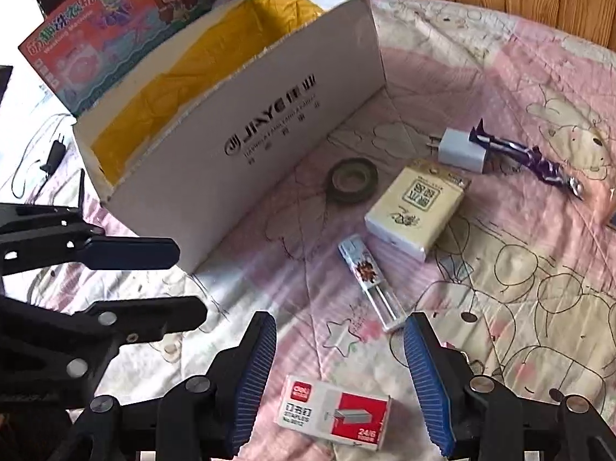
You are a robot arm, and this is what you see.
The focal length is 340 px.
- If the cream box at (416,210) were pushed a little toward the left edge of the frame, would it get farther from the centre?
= no
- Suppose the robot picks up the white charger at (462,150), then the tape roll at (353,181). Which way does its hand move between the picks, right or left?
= left
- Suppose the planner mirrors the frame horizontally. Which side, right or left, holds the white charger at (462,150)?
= left
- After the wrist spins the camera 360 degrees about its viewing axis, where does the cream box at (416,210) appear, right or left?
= right
